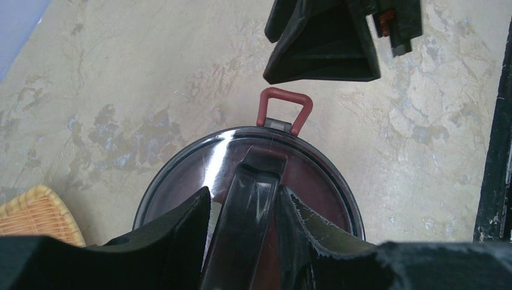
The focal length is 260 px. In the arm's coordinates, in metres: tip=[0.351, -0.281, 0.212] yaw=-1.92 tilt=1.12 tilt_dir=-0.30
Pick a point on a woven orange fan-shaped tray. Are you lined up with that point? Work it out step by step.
Woven orange fan-shaped tray: at (34, 214)
Going straight down, the gripper lands at: (246, 189)
Error right in the image ≈ -0.292 m
Error up in the image ≈ -0.013 m
Image right, in the arm's axes = (cos(yaw), sin(yaw)) = (cos(-1.92), sin(-1.92)) = (-0.342, -0.940)
Image up, in the arm's axes = (-sin(yaw), cos(yaw)) = (0.940, -0.342)
Move = error right * image right + error up * image up = -0.292 * (-0.342, -0.940) + (-0.013) * (0.940, -0.342) = (0.088, 0.279) m
New position = tip + move = (0.351, -0.281) + (0.088, 0.279) = (0.439, -0.002) m
Distance to move = sqrt(0.088^2 + 0.279^2) = 0.293 m
Lined up (within 0.02 m)? 0.293 >= 0.02, so no
